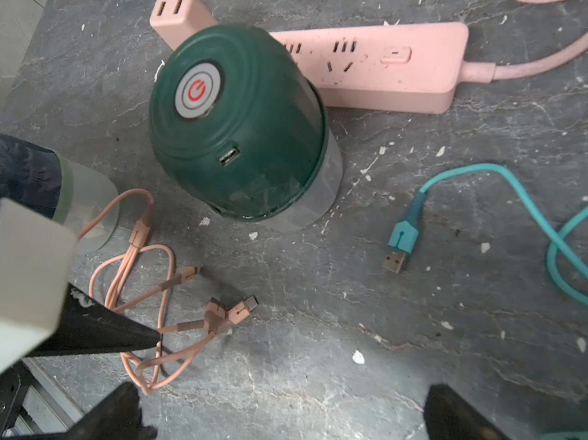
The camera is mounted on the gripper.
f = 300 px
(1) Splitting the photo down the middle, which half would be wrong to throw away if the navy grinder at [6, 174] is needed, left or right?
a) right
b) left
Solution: b)
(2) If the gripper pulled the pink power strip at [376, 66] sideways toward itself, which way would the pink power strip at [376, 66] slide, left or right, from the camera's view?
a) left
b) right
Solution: a)
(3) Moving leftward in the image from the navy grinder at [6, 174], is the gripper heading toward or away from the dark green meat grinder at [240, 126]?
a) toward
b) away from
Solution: b)
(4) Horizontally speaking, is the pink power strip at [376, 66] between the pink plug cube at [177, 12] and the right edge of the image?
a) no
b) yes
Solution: b)
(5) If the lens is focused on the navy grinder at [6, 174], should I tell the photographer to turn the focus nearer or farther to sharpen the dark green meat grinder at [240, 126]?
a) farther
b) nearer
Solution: b)
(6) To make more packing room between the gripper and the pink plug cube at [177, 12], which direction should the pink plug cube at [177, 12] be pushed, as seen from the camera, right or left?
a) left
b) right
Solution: a)
